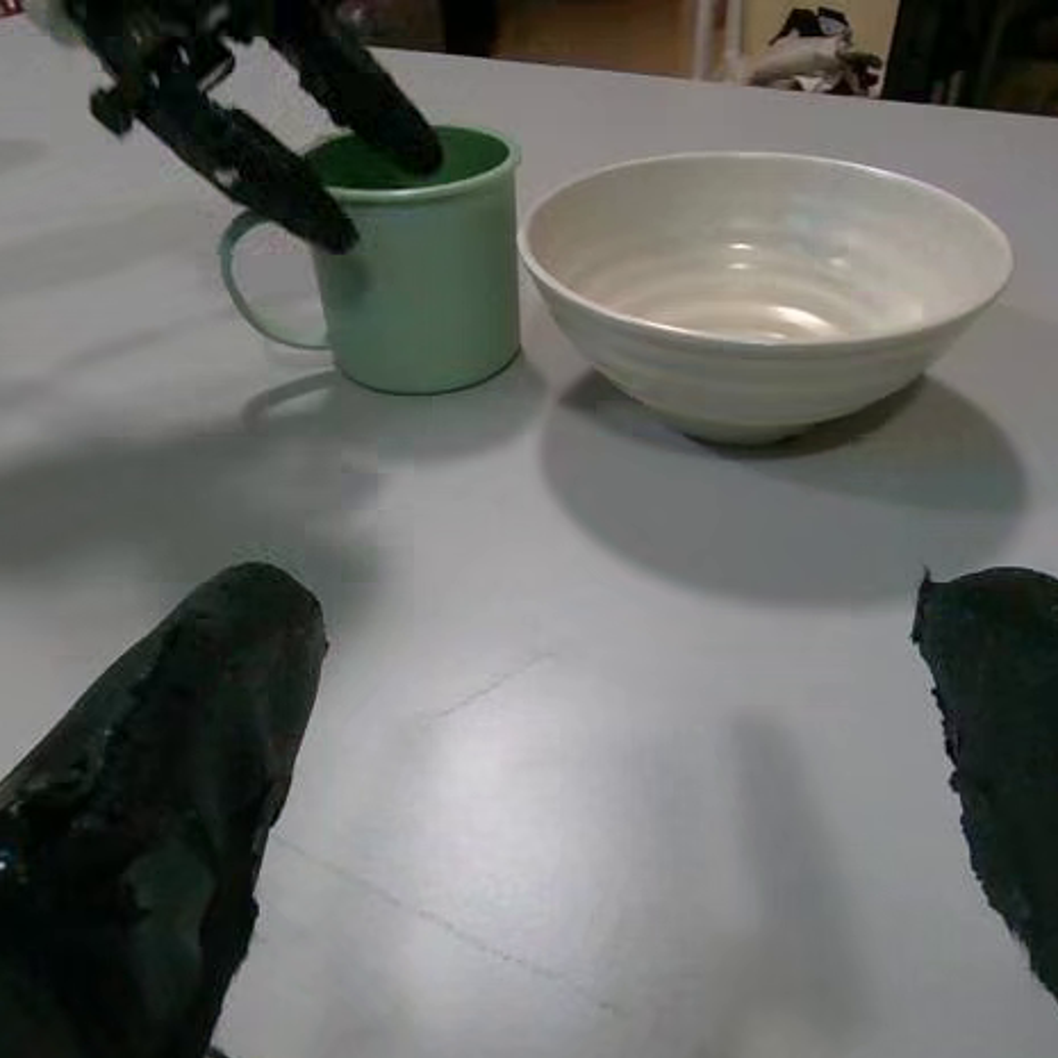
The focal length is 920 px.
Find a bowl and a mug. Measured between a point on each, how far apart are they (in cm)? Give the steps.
Bowl: pixel (758, 294), depth ≈ 36.3 cm
Mug: pixel (419, 301), depth ≈ 33.7 cm
Offset across the image ≈ 13.0 cm
Depth offset = 36.3 - 33.7 = 2.6 cm
Total distance = √(offset across the image² + depth offset²) = √(13.0² + 2.6²) = 13.3 cm
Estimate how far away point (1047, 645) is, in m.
0.078
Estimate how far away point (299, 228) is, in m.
0.296
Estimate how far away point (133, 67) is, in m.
0.257
